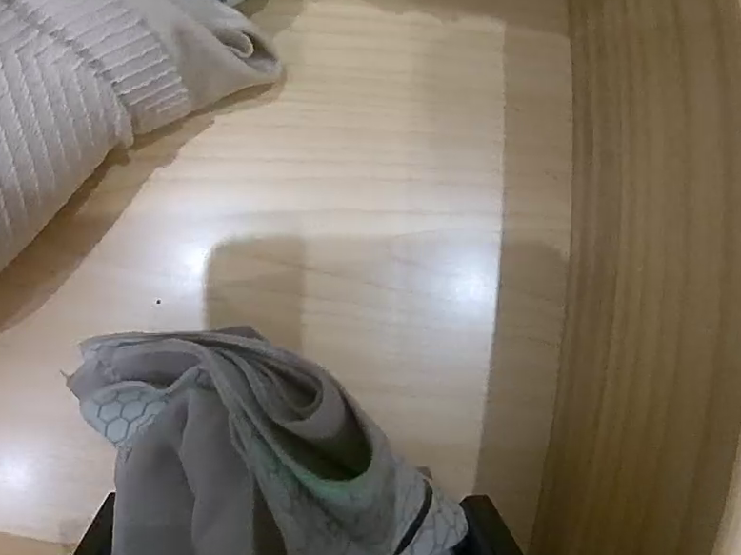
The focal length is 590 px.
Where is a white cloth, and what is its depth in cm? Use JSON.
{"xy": [281, 553], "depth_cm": 9.1}
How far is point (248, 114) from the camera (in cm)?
14.7
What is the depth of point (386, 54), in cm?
14.6
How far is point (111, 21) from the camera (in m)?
0.10
